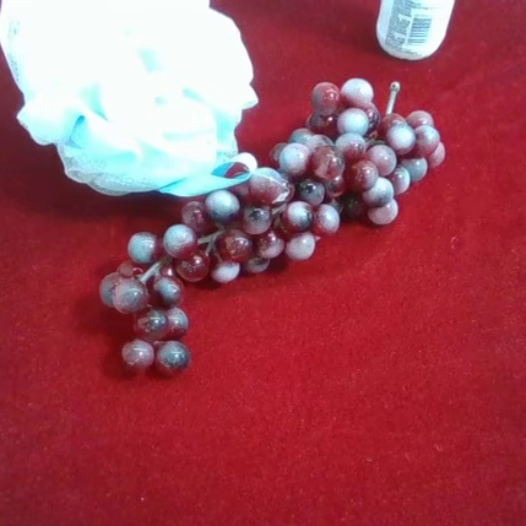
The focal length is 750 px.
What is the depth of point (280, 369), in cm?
40.9
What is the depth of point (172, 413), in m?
0.390
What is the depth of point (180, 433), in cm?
38.5
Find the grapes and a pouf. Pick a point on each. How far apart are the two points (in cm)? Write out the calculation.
Grapes: pixel (280, 215), depth ≈ 41.4 cm
Pouf: pixel (126, 86), depth ≈ 40.8 cm
Difference across the image ≈ 10.8 cm
Depth difference = 41.4 - 40.8 = 0.6 cm
Straight-line distance = sqrt(difference across the image^2 + depth difference^2) = sqrt(10.8^2 + 0.6^2) = 10.8 cm
